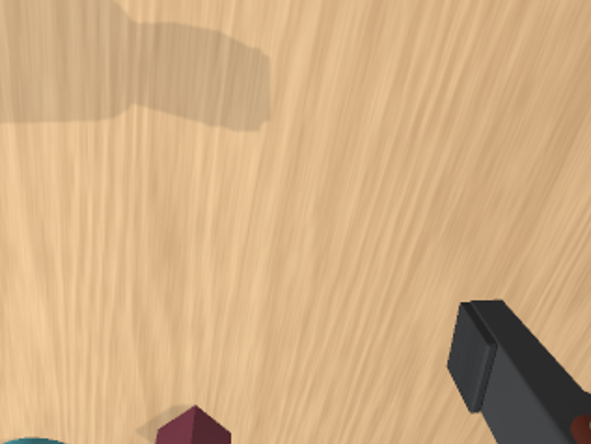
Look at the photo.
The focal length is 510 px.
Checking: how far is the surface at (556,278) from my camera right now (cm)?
Roughly 26cm.

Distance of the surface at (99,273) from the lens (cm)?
The surface at (99,273) sits about 24cm away.

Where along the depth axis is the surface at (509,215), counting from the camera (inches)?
About 10in.

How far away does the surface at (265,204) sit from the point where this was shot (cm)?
About 23cm from the camera.

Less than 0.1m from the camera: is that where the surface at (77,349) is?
No.

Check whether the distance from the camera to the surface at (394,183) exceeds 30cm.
No.

